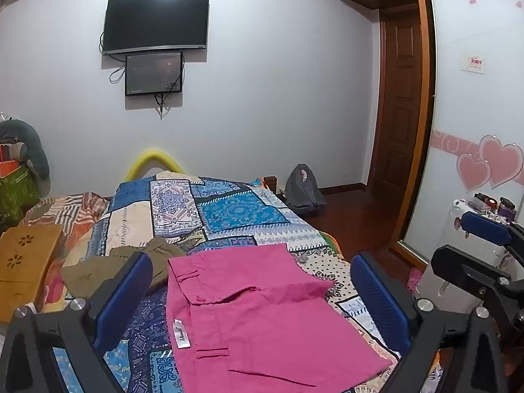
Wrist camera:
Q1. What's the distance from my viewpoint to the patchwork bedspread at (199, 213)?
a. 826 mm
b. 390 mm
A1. a

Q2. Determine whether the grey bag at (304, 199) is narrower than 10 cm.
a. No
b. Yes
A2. a

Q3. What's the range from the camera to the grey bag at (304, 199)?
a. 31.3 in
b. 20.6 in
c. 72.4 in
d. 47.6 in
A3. c

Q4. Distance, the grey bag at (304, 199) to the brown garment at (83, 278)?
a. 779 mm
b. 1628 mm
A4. b

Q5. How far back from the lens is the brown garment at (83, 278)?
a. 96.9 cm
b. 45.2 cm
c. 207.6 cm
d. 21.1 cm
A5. b

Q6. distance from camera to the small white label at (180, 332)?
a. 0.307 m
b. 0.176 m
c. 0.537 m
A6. a

